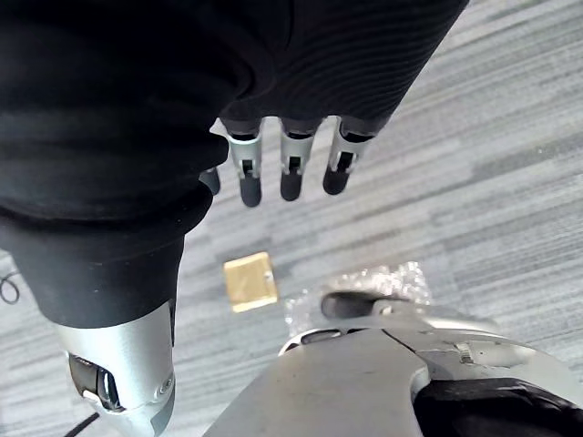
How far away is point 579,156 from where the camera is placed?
523 millimetres

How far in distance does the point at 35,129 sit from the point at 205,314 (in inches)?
24.45

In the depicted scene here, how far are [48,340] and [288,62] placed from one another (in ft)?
3.122

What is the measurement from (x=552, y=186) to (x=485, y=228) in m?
0.149

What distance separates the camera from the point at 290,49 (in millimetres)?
65

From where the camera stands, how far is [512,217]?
0.536m

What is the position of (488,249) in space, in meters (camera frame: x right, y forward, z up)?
(0.401, 0.538, -0.041)

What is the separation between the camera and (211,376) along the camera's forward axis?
23.49 inches

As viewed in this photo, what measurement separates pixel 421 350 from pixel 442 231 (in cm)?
51.8

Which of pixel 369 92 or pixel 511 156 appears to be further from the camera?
pixel 511 156

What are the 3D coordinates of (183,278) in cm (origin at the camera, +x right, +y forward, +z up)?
(-23.3, 64.1, -11.5)

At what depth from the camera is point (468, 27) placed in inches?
23.08

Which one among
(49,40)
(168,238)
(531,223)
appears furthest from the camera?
(531,223)

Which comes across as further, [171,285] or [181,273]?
[181,273]

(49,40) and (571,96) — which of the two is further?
(571,96)

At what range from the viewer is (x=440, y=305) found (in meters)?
0.542

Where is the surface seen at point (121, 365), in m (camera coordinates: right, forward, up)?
(-0.049, 0.082, -0.041)

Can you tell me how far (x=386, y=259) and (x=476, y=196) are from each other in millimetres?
217

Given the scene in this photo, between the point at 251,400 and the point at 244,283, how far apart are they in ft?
1.772

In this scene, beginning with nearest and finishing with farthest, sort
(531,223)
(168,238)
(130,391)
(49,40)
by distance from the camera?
(49,40) → (168,238) → (130,391) → (531,223)

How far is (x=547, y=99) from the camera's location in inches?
21.39

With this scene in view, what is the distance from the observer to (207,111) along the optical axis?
0.206 feet

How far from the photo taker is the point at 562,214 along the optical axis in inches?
20.51
